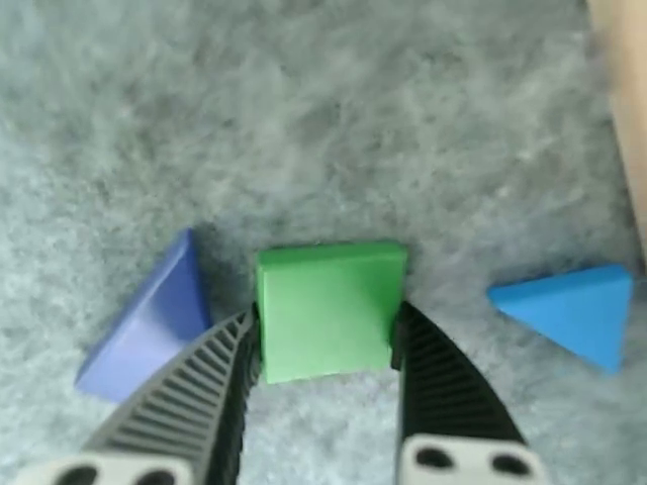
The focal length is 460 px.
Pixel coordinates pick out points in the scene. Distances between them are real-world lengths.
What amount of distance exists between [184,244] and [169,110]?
0.105 feet

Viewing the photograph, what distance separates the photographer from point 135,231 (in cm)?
11.6

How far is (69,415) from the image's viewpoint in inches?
5.72

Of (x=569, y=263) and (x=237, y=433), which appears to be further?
(x=569, y=263)

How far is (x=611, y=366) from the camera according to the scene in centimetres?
13.9

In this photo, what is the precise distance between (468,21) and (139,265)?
97 mm

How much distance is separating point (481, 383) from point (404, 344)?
19 millimetres

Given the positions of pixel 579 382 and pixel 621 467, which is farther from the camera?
pixel 621 467

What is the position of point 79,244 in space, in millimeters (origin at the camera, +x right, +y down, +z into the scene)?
(-59, 1, 117)

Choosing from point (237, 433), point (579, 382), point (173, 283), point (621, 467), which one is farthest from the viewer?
point (621, 467)

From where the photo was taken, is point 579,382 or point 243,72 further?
point 579,382

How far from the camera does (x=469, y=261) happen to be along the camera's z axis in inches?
5.12

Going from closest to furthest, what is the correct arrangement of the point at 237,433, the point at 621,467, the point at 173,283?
the point at 237,433 → the point at 173,283 → the point at 621,467

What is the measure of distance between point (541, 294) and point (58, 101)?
0.414ft

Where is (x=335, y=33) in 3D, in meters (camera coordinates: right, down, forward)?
(0.005, -0.043, 0.096)

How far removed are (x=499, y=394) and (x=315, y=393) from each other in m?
0.062

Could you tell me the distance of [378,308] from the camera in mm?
121

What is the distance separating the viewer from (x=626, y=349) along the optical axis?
14.3 cm

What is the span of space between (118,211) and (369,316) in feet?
0.227

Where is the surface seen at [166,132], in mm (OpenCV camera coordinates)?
(-33, -24, 105)

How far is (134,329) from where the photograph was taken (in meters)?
0.122

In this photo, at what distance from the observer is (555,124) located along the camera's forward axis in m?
0.112

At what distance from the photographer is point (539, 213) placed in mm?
124
